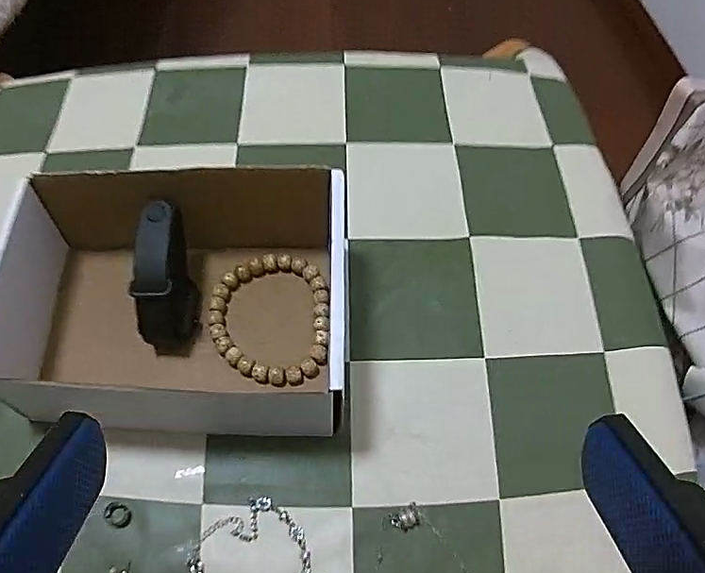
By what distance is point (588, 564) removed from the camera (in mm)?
261

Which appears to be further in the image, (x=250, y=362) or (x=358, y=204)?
(x=358, y=204)

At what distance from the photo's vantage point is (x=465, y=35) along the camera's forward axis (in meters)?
1.159

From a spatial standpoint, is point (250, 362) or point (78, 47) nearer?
point (250, 362)

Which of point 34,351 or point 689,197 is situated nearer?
point 34,351

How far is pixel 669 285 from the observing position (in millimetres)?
667

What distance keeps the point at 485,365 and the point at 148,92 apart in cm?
31.6

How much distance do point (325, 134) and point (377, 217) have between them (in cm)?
8.0

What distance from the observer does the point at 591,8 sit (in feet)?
4.127

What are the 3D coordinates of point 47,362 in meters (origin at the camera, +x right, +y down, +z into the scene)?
(-0.177, 0.046, 0.305)

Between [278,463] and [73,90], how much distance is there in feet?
1.107

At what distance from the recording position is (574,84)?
110.0cm

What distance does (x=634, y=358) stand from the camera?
0.319 metres

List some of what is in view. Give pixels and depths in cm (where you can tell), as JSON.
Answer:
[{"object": "thin silver bracelet", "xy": [251, 564]}, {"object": "open cardboard box", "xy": [158, 400], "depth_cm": 24.2}, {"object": "black wristband", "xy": [163, 277], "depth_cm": 28.2}, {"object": "wooden bead bracelet", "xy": [268, 309]}]

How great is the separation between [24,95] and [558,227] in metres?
0.431

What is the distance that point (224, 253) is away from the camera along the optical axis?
13.55 inches

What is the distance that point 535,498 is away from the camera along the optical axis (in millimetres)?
280

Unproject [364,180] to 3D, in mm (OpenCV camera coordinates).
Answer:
(8, -69, 377)
